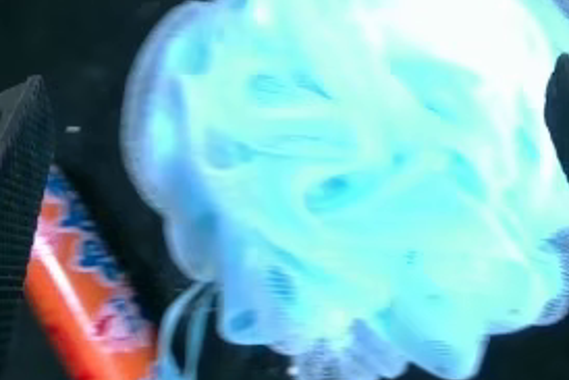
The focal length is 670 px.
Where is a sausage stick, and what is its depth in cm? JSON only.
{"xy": [92, 345], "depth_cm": 20.2}
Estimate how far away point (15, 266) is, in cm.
10.1
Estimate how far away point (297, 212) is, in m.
0.175
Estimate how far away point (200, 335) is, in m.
0.227
